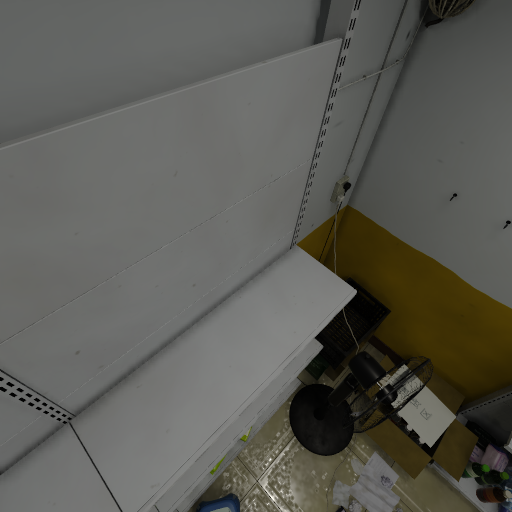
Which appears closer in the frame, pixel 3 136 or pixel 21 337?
pixel 3 136

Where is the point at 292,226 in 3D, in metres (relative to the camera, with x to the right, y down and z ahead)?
(0.131, -0.106, 1.127)

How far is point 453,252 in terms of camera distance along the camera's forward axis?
1467 mm

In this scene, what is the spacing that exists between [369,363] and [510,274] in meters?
0.73

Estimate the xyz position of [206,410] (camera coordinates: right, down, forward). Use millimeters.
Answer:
(-135, 420, 856)

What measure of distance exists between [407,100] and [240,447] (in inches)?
73.56

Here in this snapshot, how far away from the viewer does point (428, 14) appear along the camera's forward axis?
1079 mm

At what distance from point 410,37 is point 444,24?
104 millimetres

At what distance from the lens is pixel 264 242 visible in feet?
3.40

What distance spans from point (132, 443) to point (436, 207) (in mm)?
1455

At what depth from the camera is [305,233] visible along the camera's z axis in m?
1.56

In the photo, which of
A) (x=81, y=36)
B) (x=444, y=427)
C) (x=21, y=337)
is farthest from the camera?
(x=444, y=427)

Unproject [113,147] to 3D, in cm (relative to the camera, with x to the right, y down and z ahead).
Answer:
(-20.6, -15.7, 45.6)

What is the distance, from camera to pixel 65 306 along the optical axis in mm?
574

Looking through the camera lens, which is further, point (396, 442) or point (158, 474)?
point (396, 442)

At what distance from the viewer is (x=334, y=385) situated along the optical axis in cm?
207.8

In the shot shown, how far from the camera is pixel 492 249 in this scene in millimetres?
1335

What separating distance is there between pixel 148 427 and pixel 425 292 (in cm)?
150.7

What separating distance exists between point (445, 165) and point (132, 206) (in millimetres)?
1275

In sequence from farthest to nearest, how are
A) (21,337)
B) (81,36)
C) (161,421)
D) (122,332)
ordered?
(161,421) > (122,332) > (21,337) > (81,36)

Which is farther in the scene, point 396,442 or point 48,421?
point 396,442

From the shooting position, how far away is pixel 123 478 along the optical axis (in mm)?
750

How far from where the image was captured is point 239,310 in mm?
1054
